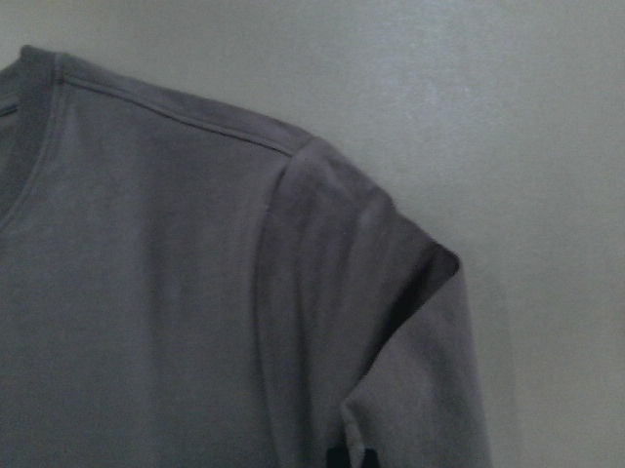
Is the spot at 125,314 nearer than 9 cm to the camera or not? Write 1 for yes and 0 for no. 0
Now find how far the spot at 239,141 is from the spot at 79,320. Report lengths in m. 0.113 m
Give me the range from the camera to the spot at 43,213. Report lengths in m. 0.222 m from the camera.
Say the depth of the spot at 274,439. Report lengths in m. Roughly 0.195 m.
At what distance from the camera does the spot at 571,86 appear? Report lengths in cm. About 20.0 cm.
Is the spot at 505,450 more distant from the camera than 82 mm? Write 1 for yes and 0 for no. 1
